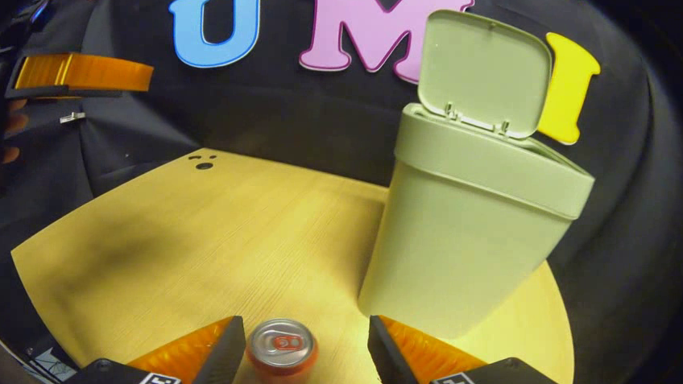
<question>Is the gap between the camera and the spot at pixel (315, 167) smaller than 51 cm? Reply YES or NO.</question>
<answer>NO</answer>
<question>Of the two, the spot at pixel (204, 268) and the spot at pixel (153, 117), which one is farther back? Answer in a sentence.</question>
<answer>That would be the spot at pixel (153, 117).</answer>
<question>Which is nearer to the camera, would you say: the spot at pixel (190, 35) or the spot at pixel (288, 278)? Answer in a sentence.</question>
<answer>The nearer one is the spot at pixel (288, 278).</answer>
<question>As seen in the photo, which lies farther from the camera: the spot at pixel (420, 273) or the spot at pixel (171, 219)? Answer in a sentence.</question>
<answer>The spot at pixel (171, 219), it's more distant.</answer>
<question>What distance is there between the spot at pixel (153, 117) and the spot at pixel (420, 273) in centimeters? Tell me briefly.</question>
<answer>Best guess: 88.5 cm.</answer>
<question>I'd like to know the distance between the spot at pixel (288, 278) and the spot at pixel (190, 35). Report lengths in centimeters. Tell me briefly.</question>
<answer>Around 68.0 cm, point to point.</answer>
